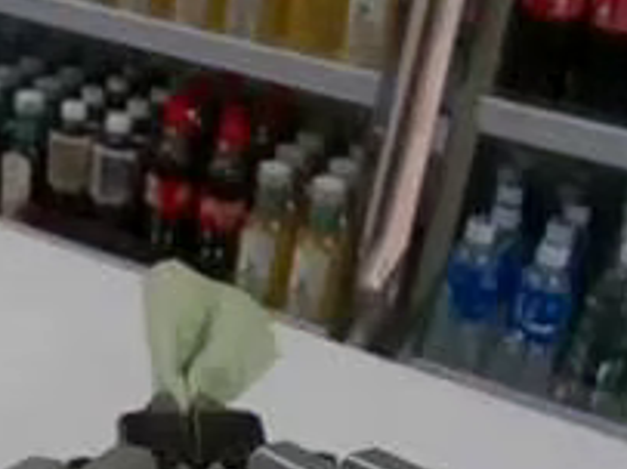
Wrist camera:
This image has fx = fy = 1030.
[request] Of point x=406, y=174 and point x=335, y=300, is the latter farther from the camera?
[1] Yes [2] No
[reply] [1] Yes
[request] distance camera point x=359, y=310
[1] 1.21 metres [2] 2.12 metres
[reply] [1] 1.21 metres
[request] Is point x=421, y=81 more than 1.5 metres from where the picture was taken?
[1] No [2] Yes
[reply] [1] No
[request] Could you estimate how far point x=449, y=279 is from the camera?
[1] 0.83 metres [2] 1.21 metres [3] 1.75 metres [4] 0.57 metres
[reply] [2] 1.21 metres
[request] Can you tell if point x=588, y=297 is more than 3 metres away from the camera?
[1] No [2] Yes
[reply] [1] No
